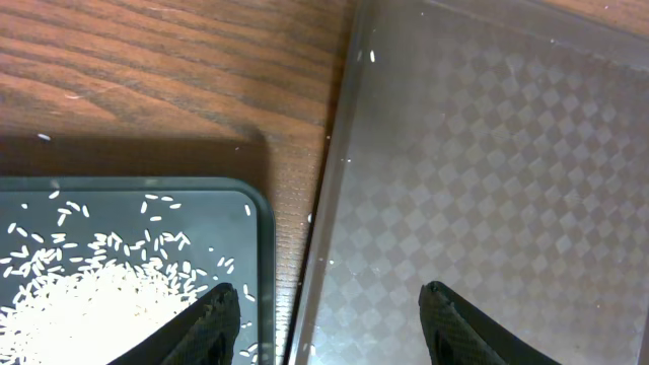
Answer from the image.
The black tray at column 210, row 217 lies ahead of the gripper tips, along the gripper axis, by 10 centimeters.
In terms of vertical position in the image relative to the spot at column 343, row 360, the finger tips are further up.
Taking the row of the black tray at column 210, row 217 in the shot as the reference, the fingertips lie below it.
